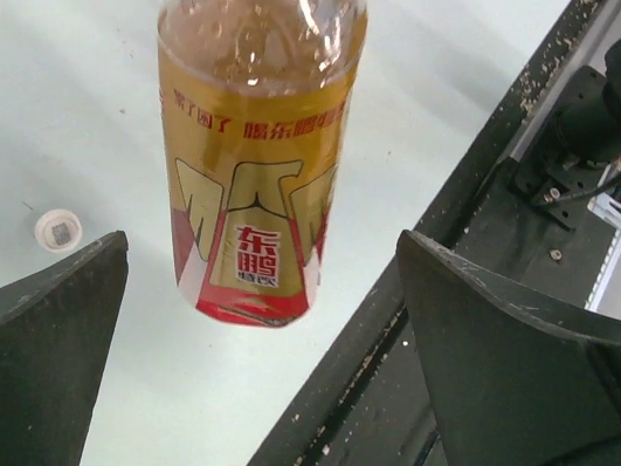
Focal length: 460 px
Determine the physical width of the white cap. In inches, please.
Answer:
Maybe 1.3 inches.
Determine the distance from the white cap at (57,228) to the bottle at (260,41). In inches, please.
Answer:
10.7 inches
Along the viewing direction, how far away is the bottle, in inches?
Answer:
About 4.7 inches from the camera.
